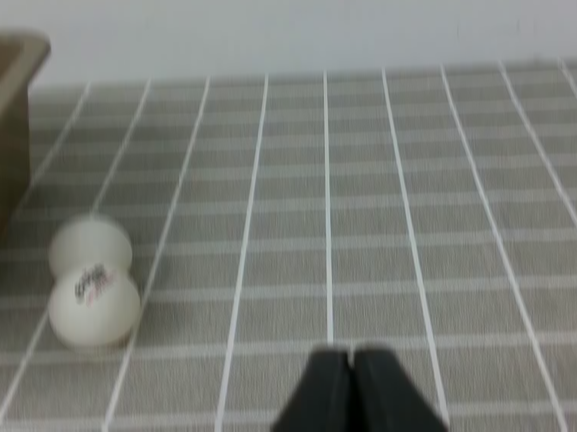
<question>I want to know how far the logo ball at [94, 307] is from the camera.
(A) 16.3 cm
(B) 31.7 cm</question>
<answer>B</answer>
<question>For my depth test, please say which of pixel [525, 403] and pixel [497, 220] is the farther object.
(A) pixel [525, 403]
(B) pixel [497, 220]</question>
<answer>B</answer>
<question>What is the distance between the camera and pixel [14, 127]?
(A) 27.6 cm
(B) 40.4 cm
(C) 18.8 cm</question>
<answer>B</answer>
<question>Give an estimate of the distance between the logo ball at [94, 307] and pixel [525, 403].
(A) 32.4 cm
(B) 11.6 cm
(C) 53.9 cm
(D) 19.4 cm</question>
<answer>D</answer>
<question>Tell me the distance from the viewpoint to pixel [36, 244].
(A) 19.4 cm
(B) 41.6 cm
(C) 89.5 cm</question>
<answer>B</answer>
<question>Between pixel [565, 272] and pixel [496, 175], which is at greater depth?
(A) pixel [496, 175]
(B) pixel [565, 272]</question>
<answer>A</answer>
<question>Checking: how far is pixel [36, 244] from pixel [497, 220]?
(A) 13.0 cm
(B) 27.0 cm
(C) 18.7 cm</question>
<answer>B</answer>
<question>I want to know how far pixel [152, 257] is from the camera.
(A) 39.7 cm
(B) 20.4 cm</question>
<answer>A</answer>
